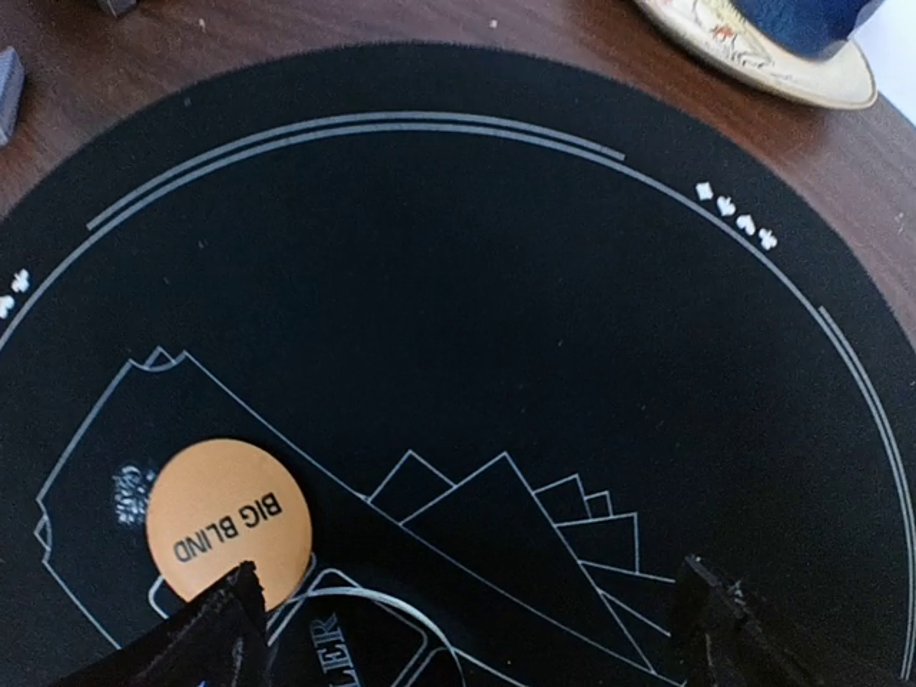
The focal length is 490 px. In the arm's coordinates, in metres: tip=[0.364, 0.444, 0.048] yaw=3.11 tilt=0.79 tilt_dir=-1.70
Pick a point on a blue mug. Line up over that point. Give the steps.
Blue mug: at (809, 27)
Where the gripper would land: (463, 584)
Gap right in the picture ≈ 0.192 m
Gap up in the picture ≈ 0.243 m
Picture right, in the arm's axes = (cos(yaw), sin(yaw)) = (cos(3.11), sin(3.11)) = (-1.000, 0.032)
Picture up, in the arm's axes = (-sin(yaw), cos(yaw)) = (-0.032, -1.000)
Move = gap right · picture right + gap up · picture up = 0.192 · (-1.000, 0.032) + 0.243 · (-0.032, -1.000) = (-0.200, -0.237) m
Goal = tip + move = (0.364, 0.444) + (-0.200, -0.237) = (0.164, 0.207) m
Length of the move = √((-0.200)² + (-0.237)²) = 0.310 m
Lined up to begin with (within 0.02 m)? 0.310 ≥ 0.02, so no
